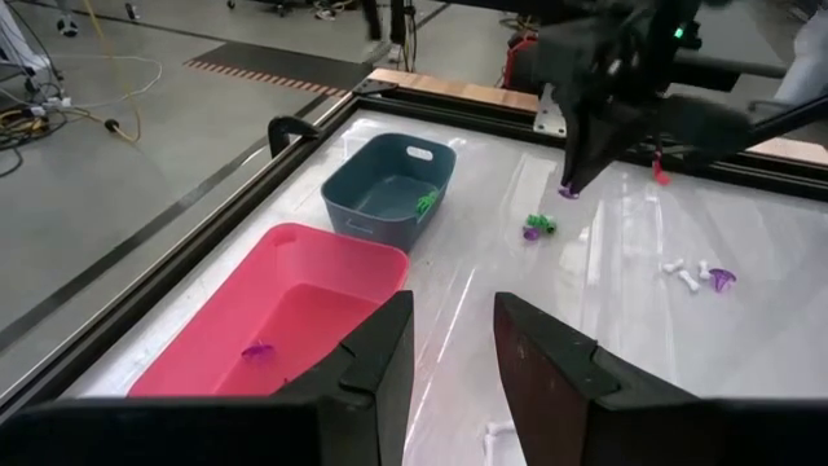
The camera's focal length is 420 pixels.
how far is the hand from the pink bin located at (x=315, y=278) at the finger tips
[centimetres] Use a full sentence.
The straight-line distance between the gripper tips and the pink bin located at (x=315, y=278) is 30.1 cm.
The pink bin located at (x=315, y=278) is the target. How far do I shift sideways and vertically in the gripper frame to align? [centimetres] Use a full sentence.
The in-plane displacement from the gripper axis to the pink bin located at (x=315, y=278) amounts to 10.7 cm left and 11.5 cm down.
